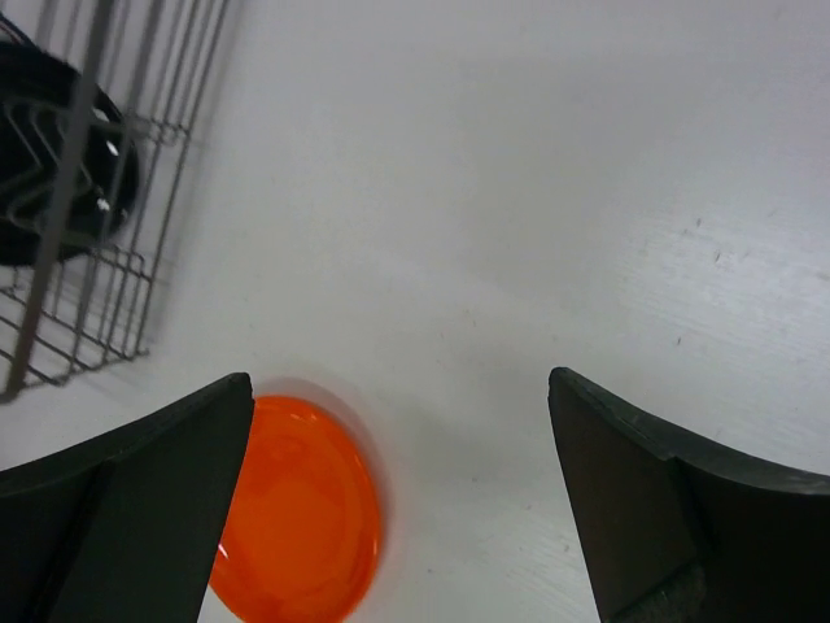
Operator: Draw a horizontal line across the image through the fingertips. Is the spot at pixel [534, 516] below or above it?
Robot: Below
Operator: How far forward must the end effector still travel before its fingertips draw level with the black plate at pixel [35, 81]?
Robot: About 9.9 in
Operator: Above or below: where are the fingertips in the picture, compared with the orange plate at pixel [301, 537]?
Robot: Above
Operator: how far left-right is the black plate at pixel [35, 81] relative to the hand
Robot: 9.6 in left
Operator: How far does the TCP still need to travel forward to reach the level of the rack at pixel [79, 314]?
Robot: About 6.3 in
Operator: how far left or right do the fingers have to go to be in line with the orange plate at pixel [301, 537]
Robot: 2.7 in left
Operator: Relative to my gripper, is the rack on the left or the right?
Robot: Left
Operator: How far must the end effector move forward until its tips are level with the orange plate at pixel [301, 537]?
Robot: About 0.8 in
